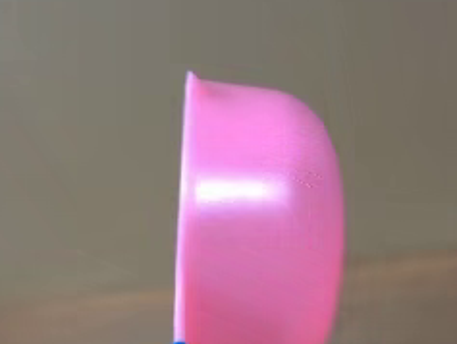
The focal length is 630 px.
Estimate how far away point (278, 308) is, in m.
0.118
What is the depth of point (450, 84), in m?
0.405
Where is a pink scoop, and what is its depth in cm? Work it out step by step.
Location: (259, 256)
Edges: (177, 231), (341, 240)
Apparent size = √((341 - 177)² + (240 - 231)²) = 164 px
Physical size ≈ 3.1 cm
Distance from the camera = focal length × physical size / apparent size = 630 × 3.1 / 164 = 11.9 cm
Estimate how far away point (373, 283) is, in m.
0.523
